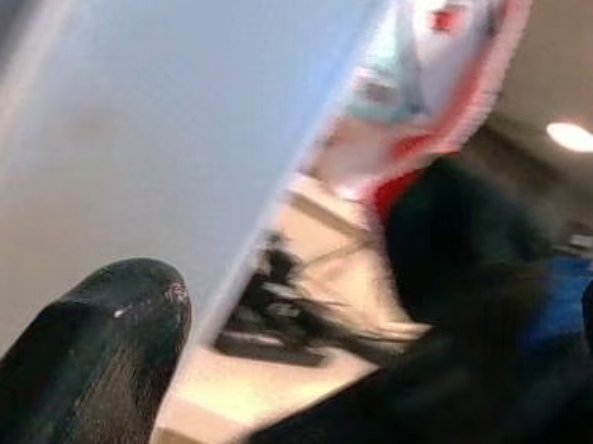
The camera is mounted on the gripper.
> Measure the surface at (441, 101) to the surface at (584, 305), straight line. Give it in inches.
around 14.3 in
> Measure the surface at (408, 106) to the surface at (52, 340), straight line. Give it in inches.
around 16.0 in
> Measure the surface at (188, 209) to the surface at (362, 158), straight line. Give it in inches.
around 7.8 in
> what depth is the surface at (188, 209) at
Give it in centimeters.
around 30.1 cm
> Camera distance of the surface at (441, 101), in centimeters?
around 44.9 cm
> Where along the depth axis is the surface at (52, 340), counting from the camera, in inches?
around 2.8 in
